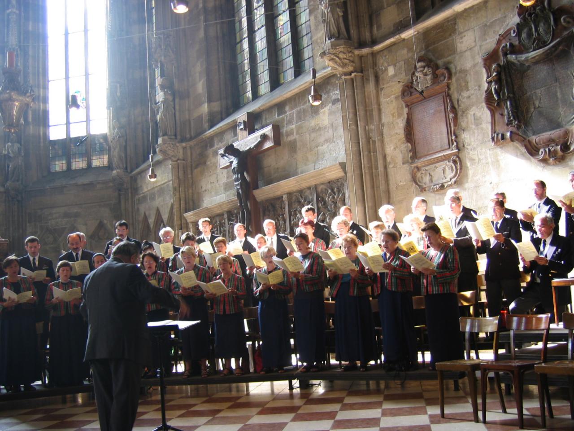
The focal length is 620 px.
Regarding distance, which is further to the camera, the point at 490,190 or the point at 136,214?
the point at 136,214

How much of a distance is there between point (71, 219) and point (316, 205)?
10695 millimetres

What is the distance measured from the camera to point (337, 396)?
21.1ft

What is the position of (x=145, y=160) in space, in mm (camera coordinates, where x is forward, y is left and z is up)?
(19062, 4347, 1701)

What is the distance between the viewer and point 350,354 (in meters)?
6.73

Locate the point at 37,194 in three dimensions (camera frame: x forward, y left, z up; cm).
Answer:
(1972, 792, 66)

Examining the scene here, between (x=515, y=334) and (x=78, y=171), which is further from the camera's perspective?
(x=78, y=171)

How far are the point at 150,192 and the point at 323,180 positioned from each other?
8.15 metres

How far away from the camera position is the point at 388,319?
644 centimetres

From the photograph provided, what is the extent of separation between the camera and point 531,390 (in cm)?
570

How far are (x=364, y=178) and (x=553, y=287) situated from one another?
5183mm

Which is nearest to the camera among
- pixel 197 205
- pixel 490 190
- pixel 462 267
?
pixel 462 267

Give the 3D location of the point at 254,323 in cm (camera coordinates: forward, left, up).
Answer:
(801, 41, -140)

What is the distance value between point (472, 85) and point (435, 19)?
4.42 feet

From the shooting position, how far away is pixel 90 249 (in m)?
19.6

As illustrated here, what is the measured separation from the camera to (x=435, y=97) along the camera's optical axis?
998cm

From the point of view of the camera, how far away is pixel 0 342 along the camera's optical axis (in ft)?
26.7

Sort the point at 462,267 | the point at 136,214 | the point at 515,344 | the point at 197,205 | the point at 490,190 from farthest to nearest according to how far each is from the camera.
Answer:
the point at 136,214, the point at 197,205, the point at 490,190, the point at 462,267, the point at 515,344

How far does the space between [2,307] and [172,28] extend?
33.3ft

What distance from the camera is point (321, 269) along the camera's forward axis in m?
7.04

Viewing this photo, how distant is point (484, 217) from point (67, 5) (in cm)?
1889

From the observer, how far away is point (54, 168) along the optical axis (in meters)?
20.6
